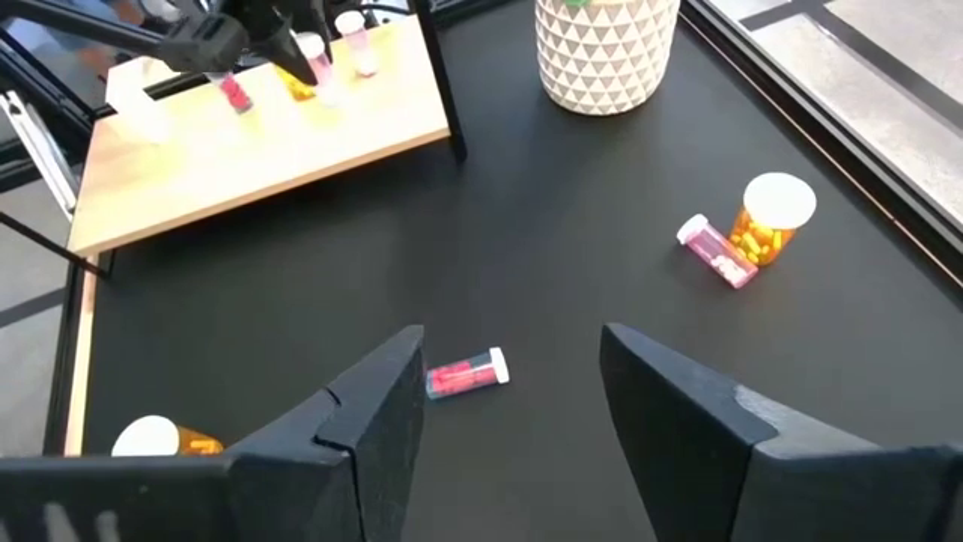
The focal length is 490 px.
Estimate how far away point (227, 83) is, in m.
0.51
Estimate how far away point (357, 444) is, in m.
0.06
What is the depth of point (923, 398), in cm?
32.6
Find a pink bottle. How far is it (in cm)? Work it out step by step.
Location: (700, 238)
Opposite edges: (685, 223), (746, 281)
Apparent size = sqrt((746 - 685)**2 + (281 - 223)**2) = 84 px
Physical size ~ 6.5 cm
Depth = focal length * physical size / apparent size = 490 * 6.5 / 84 = 37.9 cm
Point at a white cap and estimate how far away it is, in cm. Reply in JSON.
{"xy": [780, 196], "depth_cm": 35.0}
